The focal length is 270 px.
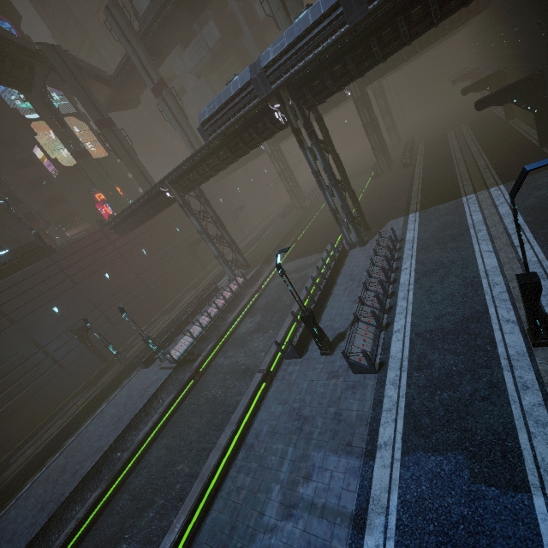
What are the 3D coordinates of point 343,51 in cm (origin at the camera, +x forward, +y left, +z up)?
(1447, -369, 1173)

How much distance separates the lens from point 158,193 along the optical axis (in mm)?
25938

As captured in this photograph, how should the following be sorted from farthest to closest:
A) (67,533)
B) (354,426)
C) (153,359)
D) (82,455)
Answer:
1. (153,359)
2. (82,455)
3. (67,533)
4. (354,426)

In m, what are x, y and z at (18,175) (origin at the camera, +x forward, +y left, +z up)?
(37.91, 35.36, 13.56)

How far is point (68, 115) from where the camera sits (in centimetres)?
4144

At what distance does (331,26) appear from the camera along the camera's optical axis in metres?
13.8

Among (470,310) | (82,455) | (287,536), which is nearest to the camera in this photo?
(287,536)

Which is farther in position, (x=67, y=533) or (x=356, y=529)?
(x=67, y=533)

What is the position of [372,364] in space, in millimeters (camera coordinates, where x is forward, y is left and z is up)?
(10609, -3829, -3498)

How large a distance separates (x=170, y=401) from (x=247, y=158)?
3603 centimetres

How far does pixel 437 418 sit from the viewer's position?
27.3 feet

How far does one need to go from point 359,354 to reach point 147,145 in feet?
246

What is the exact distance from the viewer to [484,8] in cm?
2498

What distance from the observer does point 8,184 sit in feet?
112

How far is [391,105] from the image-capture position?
205ft

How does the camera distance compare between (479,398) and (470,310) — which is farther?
(470,310)

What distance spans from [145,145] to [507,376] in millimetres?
79177

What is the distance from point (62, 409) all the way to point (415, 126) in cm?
6912

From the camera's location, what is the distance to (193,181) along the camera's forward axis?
2405cm

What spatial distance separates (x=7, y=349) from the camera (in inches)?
950

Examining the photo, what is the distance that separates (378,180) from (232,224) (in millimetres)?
25764

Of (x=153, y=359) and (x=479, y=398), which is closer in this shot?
(x=479, y=398)

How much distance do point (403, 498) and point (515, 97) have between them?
24737 mm
